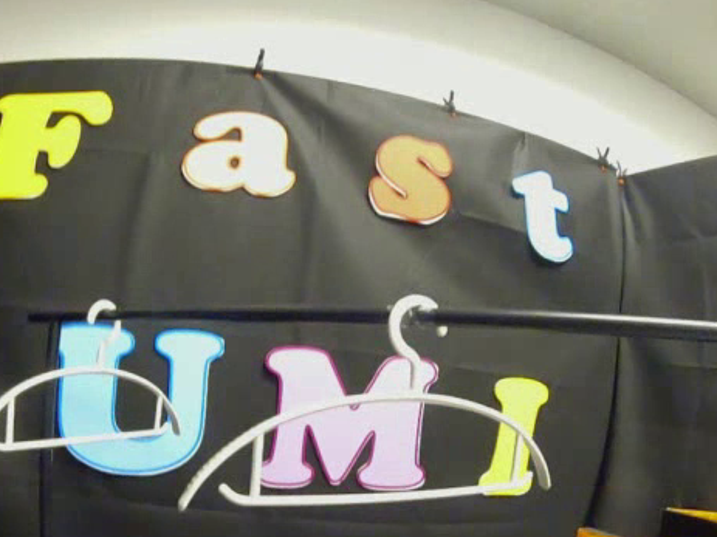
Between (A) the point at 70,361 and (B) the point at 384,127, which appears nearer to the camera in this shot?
(A) the point at 70,361

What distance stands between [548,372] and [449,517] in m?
0.463

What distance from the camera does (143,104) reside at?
1017 millimetres

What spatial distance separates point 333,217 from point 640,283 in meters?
0.901

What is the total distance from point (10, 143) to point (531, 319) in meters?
1.082

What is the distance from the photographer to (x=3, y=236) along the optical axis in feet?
2.708

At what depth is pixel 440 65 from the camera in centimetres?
141.9

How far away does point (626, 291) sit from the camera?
50.89 inches

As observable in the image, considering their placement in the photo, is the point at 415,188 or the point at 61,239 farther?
the point at 415,188

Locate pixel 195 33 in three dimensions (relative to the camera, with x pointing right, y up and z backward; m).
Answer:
(-0.385, 0.771, -1.187)

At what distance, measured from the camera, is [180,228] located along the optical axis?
965 millimetres

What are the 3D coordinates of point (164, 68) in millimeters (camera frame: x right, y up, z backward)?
(-424, 583, -1064)

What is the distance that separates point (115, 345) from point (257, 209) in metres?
0.433

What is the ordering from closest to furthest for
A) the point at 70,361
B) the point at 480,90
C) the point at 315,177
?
1. the point at 70,361
2. the point at 315,177
3. the point at 480,90

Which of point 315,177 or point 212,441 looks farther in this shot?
point 315,177

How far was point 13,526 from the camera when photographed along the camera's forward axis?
2.163ft

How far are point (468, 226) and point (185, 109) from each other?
0.717m

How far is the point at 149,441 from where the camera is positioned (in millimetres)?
811

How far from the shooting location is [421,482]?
0.964 m

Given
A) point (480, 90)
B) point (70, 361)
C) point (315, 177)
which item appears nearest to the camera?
point (70, 361)

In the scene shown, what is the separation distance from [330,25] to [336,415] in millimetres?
1279

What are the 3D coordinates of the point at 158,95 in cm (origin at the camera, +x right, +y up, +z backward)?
(-42.7, 48.7, -103.6)

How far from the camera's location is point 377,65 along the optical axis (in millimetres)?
1330
